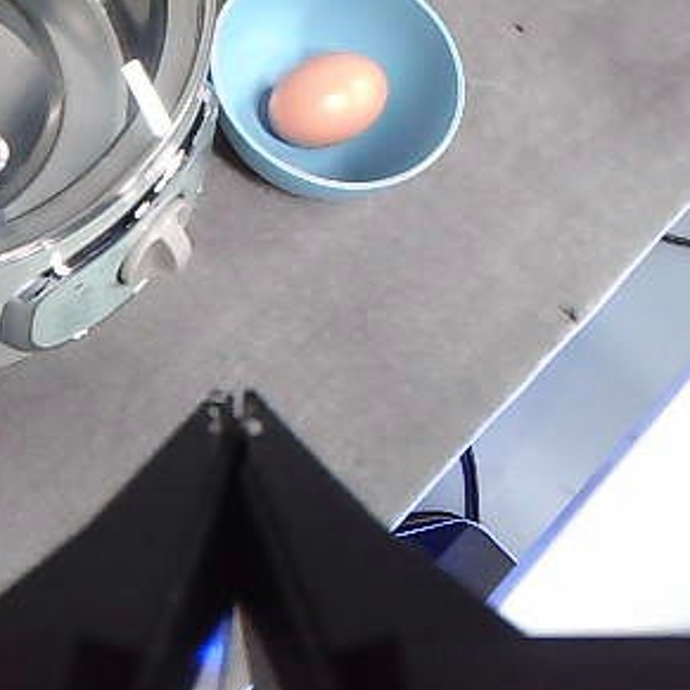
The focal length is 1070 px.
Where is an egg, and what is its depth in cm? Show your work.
Location: (326, 98)
Edges: (269, 99), (385, 99)
Apparent size = 385 - 269 = 116 px
Physical size ≈ 5.4 cm
Depth = focal length × physical size / apparent size = 1070 × 5.4 / 116 = 49.8 cm
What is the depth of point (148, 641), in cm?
7.8
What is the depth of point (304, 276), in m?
0.50
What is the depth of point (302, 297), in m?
0.50
